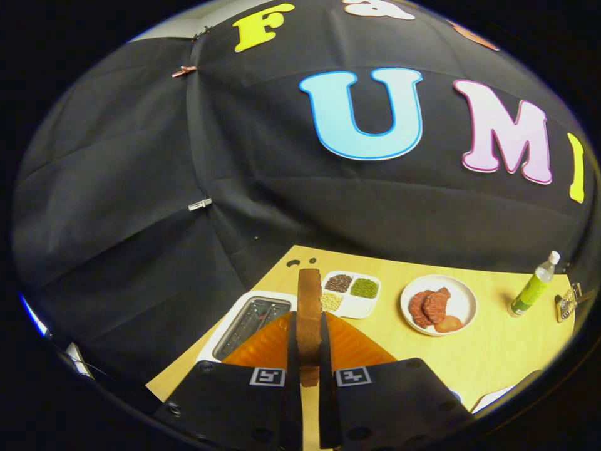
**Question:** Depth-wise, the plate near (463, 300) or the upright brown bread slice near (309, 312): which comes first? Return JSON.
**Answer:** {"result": "upright brown bread slice"}

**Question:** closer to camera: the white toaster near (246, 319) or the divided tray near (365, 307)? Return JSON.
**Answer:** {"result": "white toaster"}

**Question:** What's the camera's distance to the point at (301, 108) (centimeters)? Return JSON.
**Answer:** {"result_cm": 51.6}

